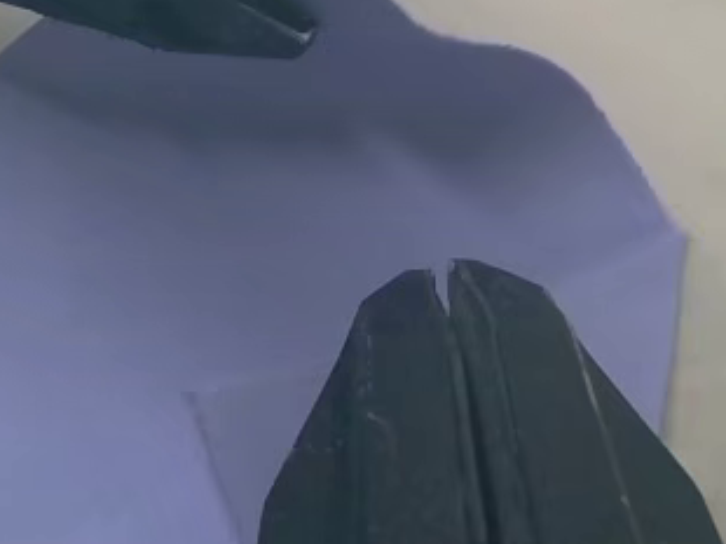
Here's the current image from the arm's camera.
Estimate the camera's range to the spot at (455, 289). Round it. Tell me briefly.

The distance between the lens and the spot at (455, 289) is 8 centimetres.

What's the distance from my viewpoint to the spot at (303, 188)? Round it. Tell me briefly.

In camera coordinates, the spot at (303, 188) has a depth of 12 centimetres.

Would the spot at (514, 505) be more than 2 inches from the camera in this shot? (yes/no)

yes

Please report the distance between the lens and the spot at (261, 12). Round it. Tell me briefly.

Measured from the camera, the spot at (261, 12) is 10 centimetres away.

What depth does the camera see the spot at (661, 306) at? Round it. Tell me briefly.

The estimated depth of the spot at (661, 306) from the camera is 10 centimetres.

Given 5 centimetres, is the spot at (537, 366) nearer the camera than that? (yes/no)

no

